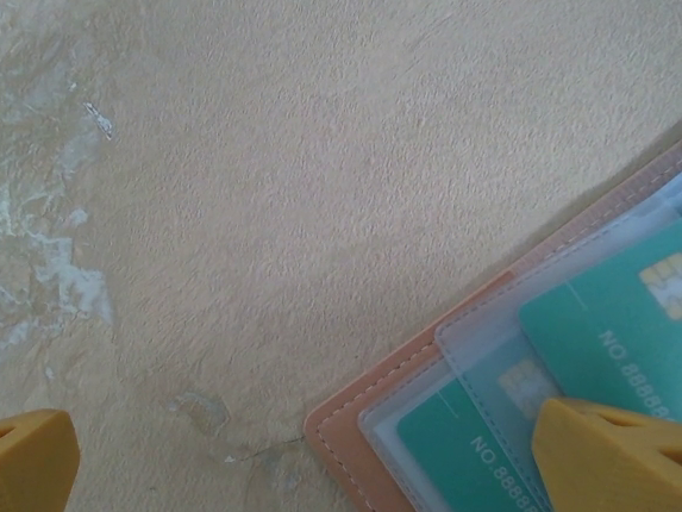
[request] To get the tool pointing straight at the card holder at pixel [333, 432], which way do I go and by how much, in centimeters? A rough figure will do. Leave out the unit. Positive means right and down.
[reply] 1, 1
[request] Lateral offset, tool tip to the teal credit card at pixel [604, 329], in centimeters? A rough figure will do. Leave out the unit. Use signs: + is right.
[reply] 6
[request] Estimate depth: the card holder at pixel [333, 432]. Report lengths in centimeters. A rough figure will do. Leave out the unit.
[reply] 10
